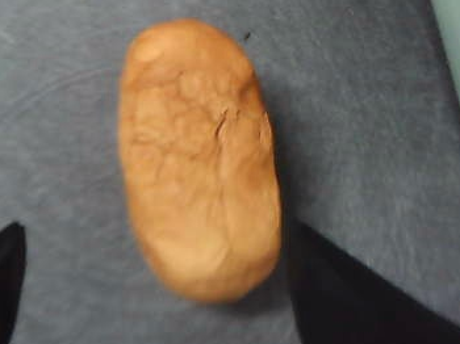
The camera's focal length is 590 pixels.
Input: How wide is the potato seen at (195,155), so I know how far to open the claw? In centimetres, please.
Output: 4.7 cm.
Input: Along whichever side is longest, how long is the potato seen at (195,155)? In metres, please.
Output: 0.093 m.
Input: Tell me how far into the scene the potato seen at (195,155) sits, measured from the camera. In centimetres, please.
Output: 18.2 cm.
